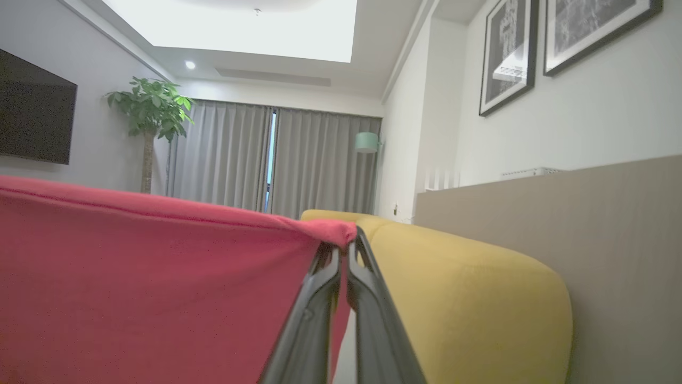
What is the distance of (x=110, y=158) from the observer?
2.712 metres

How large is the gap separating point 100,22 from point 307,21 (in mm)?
1996

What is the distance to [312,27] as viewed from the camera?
245.1cm

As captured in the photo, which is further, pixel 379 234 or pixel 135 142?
pixel 135 142

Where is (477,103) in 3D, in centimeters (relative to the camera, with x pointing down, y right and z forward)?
(-69.3, 85.6, 163.5)

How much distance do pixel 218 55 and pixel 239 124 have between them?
2.890 feet

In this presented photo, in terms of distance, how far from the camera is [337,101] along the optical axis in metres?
3.704

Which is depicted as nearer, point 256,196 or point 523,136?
point 523,136

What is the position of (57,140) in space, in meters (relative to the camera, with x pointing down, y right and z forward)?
(-0.603, -2.331, 2.045)

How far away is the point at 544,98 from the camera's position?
106.4 centimetres

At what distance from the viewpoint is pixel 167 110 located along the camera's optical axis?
9.654 ft

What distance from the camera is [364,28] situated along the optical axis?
93.70 inches

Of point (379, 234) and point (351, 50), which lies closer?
point (379, 234)

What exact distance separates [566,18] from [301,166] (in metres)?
3.169

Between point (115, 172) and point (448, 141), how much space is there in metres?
3.359

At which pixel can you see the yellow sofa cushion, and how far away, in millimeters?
(469, 298), 530 millimeters

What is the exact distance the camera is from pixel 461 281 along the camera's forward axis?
0.547 metres

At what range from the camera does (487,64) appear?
148.3 cm
